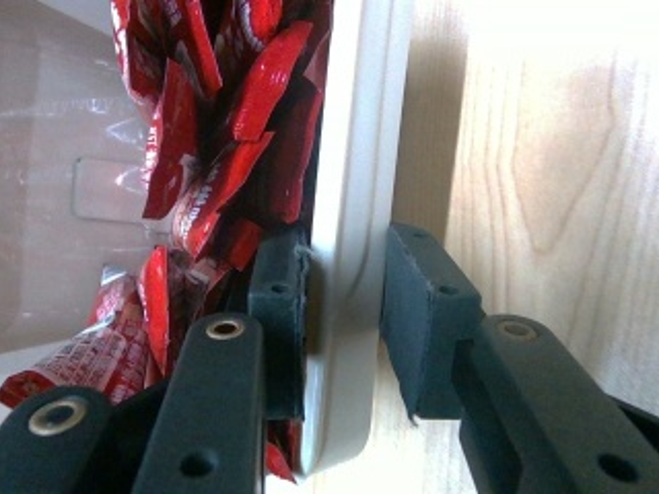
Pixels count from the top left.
Prompt: Depth to the spot at (46,192), please.
Options: 16.7cm | 28.7cm | 9.7cm
Response: 16.7cm

Prompt: What's the z-distance of the spot at (402,346) from the camera?
Options: 8.3cm | 2.1cm | 4.2cm | 16.5cm
Response: 8.3cm

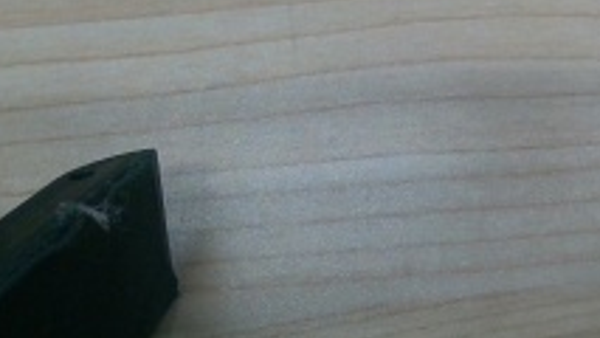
Prompt: Depth to the spot at (376,274), please.
Options: 2.3cm | 20.0cm | 4.8cm | 9.8cm
Response: 9.8cm

Prompt: What's the z-distance of the spot at (21,249) from the camera?
Options: 3.4cm | 12.6cm | 6.6cm | 1.8cm
Response: 6.6cm

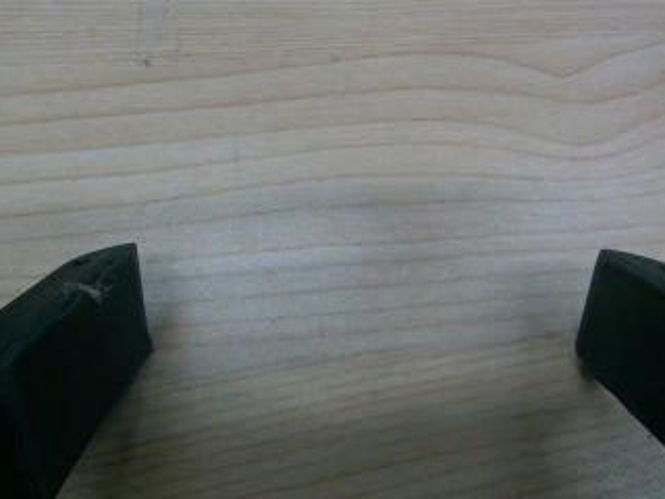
Prompt: Depth to the spot at (358,360), please.
Options: 30.0cm | 9.6cm | 17.0cm | 5.4cm
Response: 9.6cm

Prompt: What's the z-distance of the spot at (183,260) from the camera?
Options: 22.3cm | 101.4cm | 47.5cm | 10.5cm
Response: 10.5cm

